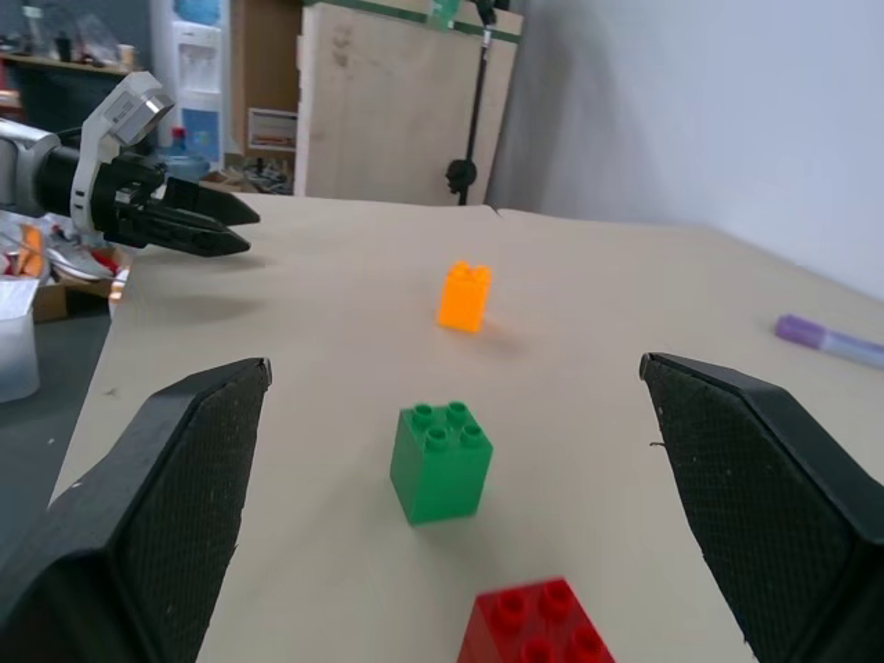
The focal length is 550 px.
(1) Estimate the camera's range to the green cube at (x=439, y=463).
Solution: 22.3 centimetres
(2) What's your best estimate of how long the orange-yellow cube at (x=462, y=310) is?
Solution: 4.7 centimetres
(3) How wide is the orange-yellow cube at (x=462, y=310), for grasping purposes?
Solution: 3.1 centimetres
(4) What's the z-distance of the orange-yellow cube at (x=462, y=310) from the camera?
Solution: 40.2 centimetres
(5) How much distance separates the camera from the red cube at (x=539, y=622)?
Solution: 15.7 centimetres
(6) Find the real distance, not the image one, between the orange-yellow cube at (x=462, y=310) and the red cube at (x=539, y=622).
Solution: 26.4 centimetres
